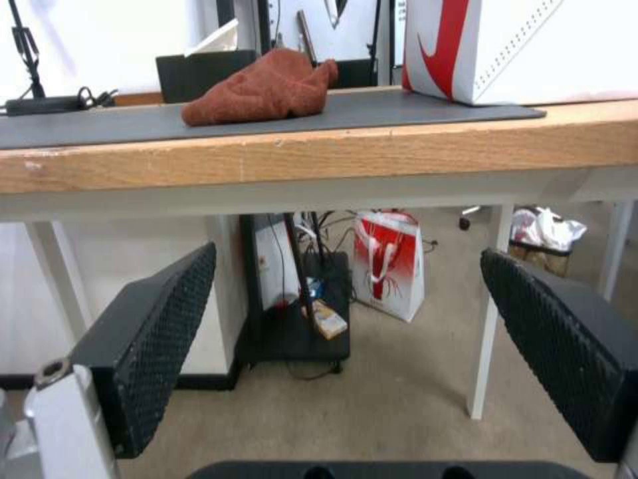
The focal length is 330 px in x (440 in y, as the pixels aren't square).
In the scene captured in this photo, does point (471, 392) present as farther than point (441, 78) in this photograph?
Yes

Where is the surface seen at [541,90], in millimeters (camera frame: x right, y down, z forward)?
(191, -97, 276)

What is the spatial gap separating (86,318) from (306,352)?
74.4 cm

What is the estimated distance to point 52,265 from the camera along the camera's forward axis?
95.4cm

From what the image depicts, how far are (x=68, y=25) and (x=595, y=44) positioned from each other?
112.1cm

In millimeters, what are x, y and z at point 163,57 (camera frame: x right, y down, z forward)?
(-364, -321, 750)

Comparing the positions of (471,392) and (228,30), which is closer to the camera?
(228,30)

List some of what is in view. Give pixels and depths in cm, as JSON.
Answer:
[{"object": "black rack", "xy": [299, 313], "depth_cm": 133.5}, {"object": "table", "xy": [319, 156], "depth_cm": 22.2}, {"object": "towel", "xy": [266, 86], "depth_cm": 28.9}]

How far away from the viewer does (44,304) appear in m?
1.11

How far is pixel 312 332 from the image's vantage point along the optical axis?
123.7 cm

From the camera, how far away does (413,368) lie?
1187 mm

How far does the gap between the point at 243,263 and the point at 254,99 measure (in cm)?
101.8

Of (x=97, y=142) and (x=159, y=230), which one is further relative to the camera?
(x=159, y=230)

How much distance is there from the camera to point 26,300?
1110mm

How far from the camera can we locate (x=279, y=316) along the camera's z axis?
1332 mm

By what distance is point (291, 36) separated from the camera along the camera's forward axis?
105.23 inches

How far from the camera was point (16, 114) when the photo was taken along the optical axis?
695 mm

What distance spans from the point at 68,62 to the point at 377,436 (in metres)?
1.20
